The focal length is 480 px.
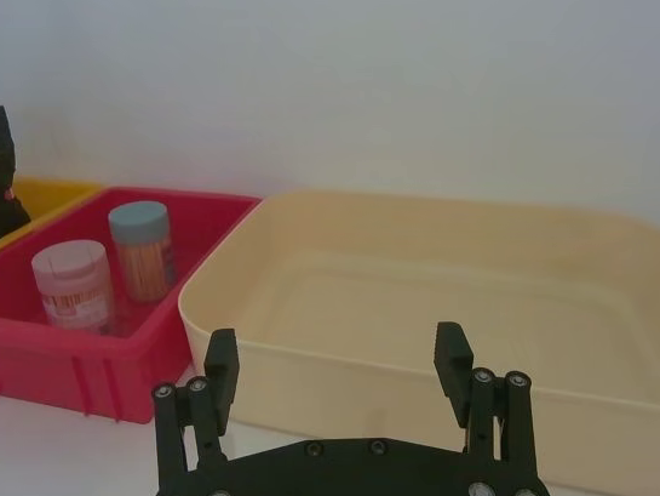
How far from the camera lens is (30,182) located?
0.534 metres

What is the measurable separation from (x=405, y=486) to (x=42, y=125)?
61.0 centimetres

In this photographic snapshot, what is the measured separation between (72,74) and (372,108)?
1.112 feet

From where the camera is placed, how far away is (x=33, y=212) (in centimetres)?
54.5

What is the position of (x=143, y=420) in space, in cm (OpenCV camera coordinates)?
(-12.3, 11.3, 31.2)

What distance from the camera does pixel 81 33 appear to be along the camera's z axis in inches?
19.12

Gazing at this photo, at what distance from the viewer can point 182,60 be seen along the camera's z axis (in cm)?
47.4

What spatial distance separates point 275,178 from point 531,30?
0.908 feet

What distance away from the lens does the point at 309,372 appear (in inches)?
10.62

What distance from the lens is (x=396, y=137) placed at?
0.458 m

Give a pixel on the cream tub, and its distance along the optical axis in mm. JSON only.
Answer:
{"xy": [606, 426], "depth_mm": 240}

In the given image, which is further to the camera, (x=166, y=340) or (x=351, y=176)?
(x=351, y=176)

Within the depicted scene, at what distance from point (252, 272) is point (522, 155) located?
267mm

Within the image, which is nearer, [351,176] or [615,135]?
[615,135]

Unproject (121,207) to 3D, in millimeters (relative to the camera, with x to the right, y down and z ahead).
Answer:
(-185, -36, 416)

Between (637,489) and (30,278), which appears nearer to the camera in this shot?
(637,489)

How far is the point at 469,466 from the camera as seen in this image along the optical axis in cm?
10.9

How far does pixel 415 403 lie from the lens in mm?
264
